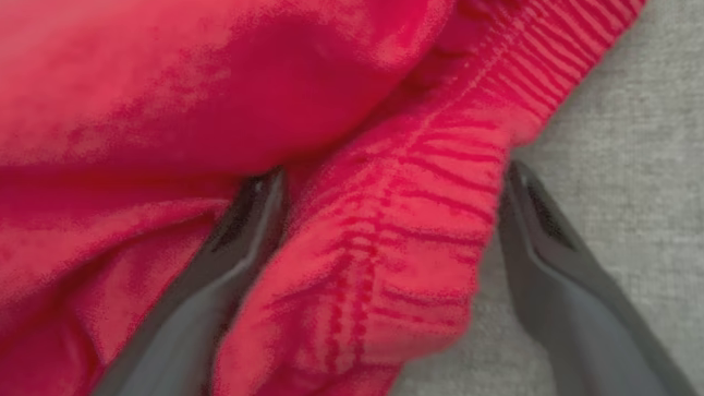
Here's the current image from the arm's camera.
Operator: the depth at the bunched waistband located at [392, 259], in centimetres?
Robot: Maybe 8.0cm.
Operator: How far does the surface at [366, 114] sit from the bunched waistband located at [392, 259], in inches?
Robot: About 1.1in apart.
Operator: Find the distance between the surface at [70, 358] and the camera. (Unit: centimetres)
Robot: That's 9.9cm.
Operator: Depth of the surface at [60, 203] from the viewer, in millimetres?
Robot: 92mm or so.
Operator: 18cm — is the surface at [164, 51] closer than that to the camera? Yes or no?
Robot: Yes.
